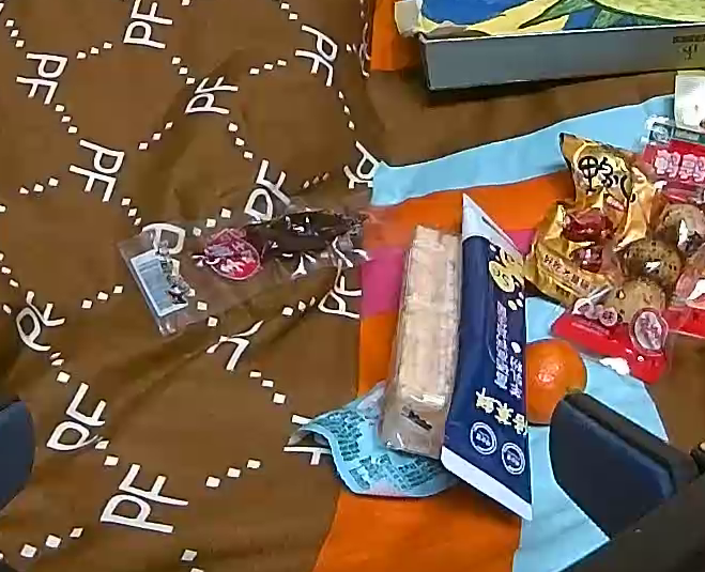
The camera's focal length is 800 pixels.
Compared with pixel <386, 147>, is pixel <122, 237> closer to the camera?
Yes

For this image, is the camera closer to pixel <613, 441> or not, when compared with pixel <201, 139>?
Yes

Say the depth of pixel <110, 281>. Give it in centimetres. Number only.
37.9

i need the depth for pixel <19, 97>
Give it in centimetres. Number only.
41.6

